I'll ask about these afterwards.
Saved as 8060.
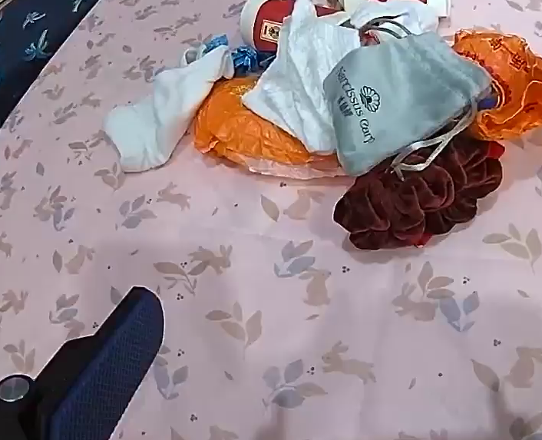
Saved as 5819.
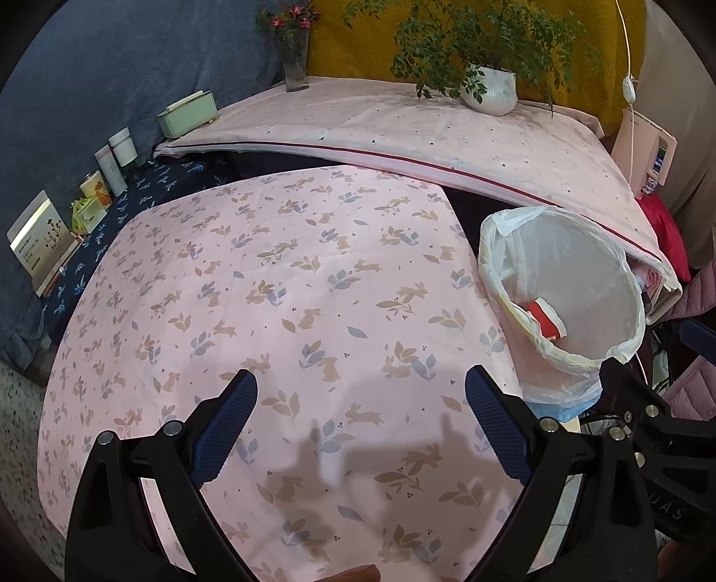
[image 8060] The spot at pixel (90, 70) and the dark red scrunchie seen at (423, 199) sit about 0.37m from each other.
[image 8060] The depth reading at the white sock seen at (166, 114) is 0.32m.
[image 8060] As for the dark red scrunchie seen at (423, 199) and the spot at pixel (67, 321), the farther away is the spot at pixel (67, 321).
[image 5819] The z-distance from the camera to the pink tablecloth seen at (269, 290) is 0.28m.
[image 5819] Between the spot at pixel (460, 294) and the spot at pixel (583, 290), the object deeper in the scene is the spot at pixel (583, 290).
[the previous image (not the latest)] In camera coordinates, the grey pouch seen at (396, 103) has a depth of 0.25m.
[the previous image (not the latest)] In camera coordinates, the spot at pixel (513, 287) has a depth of 0.23m.
